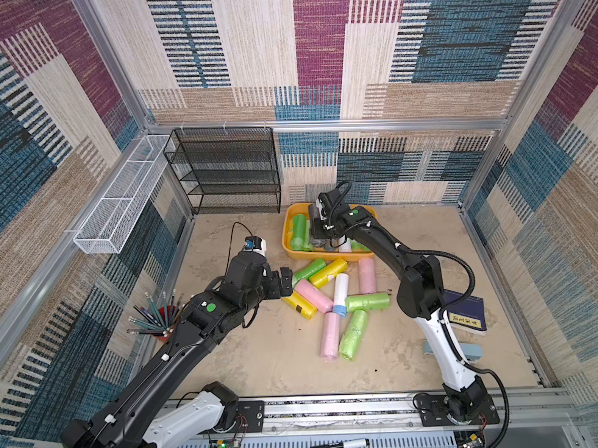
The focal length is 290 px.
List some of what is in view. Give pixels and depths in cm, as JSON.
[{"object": "large yellow bag roll", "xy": [289, 231], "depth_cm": 109.4}, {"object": "pink roll", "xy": [331, 321], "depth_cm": 89.1}, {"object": "black mesh shelf rack", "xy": [224, 167], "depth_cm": 111.3}]
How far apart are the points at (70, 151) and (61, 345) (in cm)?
44.0
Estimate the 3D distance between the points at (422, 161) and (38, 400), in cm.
127.0
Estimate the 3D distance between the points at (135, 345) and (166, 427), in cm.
48.9
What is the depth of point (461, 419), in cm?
68.4
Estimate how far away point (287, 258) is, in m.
1.06
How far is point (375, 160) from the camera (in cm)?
110.0
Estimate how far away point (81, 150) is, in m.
0.70
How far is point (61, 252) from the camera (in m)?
0.61
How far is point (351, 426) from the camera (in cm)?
73.9
